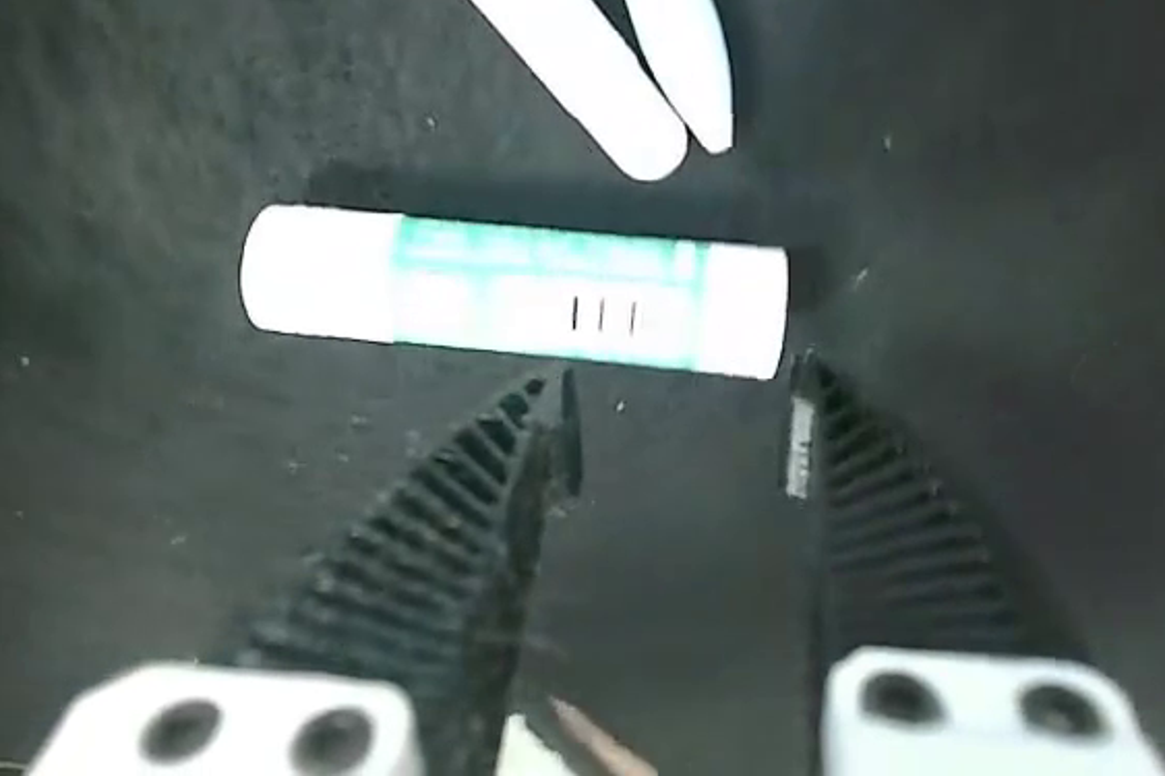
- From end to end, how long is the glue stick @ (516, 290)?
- ~8.6 centimetres.
